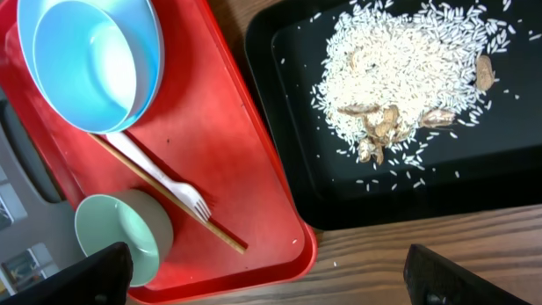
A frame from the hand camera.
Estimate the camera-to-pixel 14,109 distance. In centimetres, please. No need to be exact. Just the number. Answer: 36
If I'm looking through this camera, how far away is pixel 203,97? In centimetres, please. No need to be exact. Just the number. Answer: 29
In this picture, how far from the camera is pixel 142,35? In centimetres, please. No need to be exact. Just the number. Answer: 26
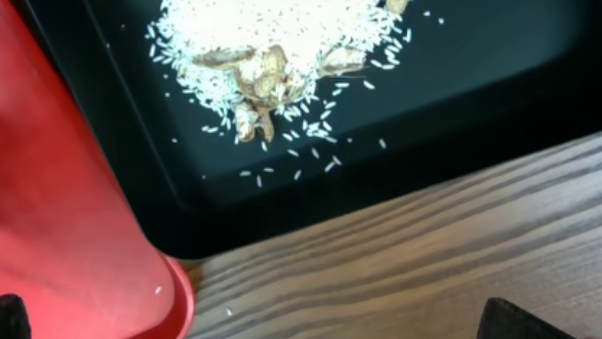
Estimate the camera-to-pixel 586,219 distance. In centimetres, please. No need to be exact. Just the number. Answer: 29
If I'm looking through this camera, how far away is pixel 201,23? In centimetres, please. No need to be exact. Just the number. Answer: 23
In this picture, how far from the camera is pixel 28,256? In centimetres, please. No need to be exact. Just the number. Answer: 28
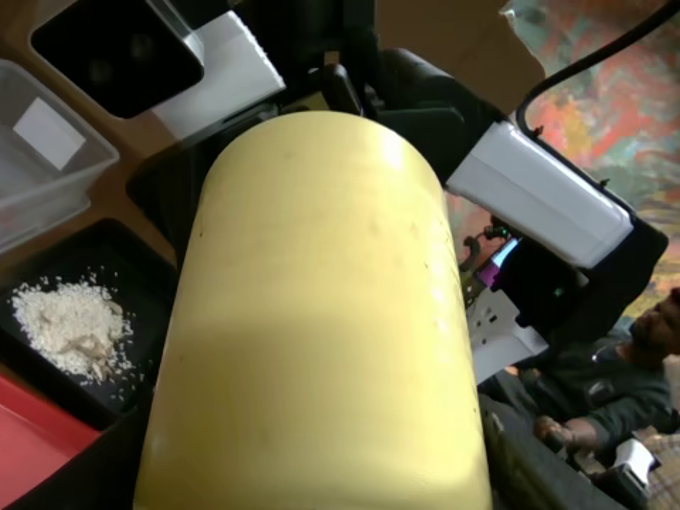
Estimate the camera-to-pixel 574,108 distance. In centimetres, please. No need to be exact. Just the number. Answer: 333
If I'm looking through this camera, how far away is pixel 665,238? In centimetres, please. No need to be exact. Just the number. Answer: 36
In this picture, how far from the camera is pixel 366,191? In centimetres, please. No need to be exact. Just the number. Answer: 10
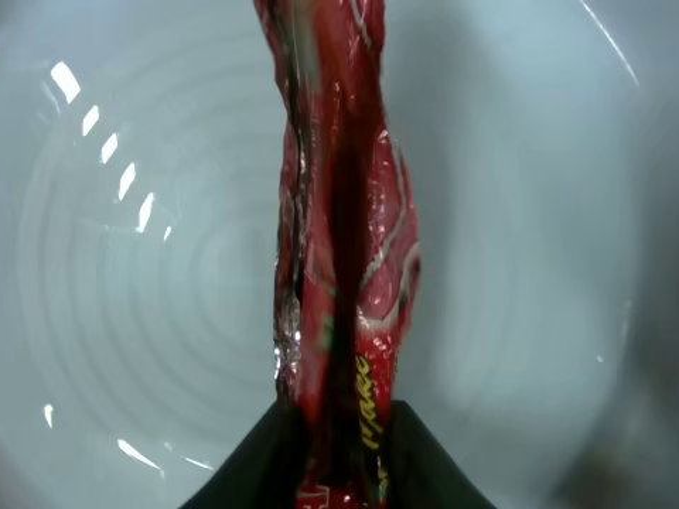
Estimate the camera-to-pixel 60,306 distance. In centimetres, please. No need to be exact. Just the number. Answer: 10
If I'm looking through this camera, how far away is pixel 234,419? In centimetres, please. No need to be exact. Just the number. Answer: 10
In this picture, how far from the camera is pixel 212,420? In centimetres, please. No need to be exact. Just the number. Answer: 10
